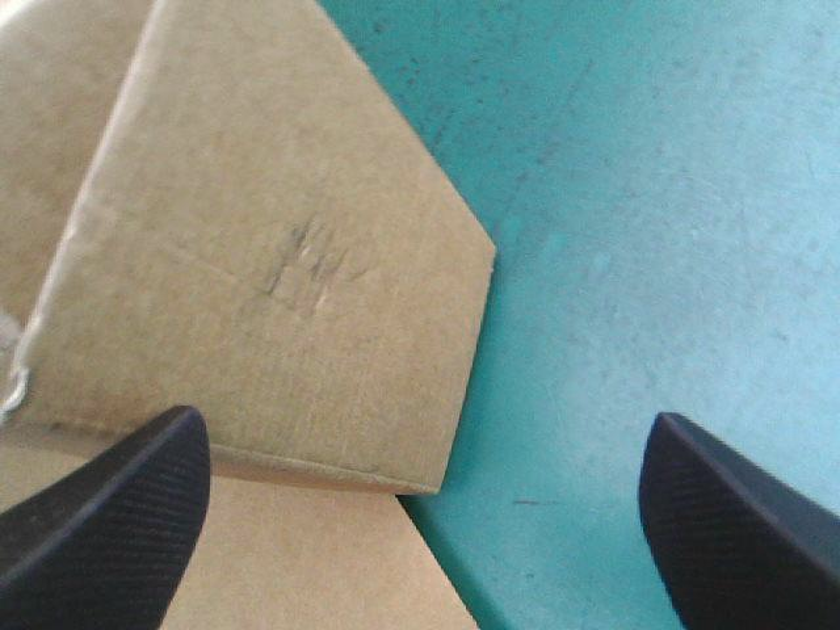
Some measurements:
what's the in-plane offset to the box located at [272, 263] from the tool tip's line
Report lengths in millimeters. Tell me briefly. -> Roughly 34 millimetres to the left and 26 millimetres up.
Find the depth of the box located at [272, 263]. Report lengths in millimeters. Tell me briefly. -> Maybe 146 millimetres.
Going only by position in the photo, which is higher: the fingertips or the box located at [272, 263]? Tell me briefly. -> The box located at [272, 263] is higher in the photo.
